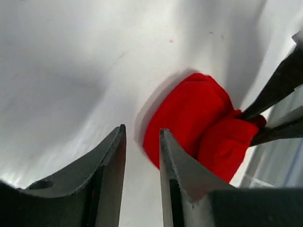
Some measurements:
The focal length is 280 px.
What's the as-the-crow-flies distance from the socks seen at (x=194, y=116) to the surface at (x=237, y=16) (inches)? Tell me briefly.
The straight-line distance between the socks seen at (x=194, y=116) and the surface at (x=237, y=16) is 4in.

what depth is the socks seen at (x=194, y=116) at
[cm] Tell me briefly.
The range from the camera to the socks seen at (x=194, y=116) is 22cm.

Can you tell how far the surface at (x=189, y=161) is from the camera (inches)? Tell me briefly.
The surface at (x=189, y=161) lies at roughly 4in from the camera.

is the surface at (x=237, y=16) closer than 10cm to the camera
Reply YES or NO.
NO

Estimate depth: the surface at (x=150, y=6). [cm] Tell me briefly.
The surface at (x=150, y=6) appears at a camera distance of 20cm.

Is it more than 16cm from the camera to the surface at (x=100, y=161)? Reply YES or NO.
NO

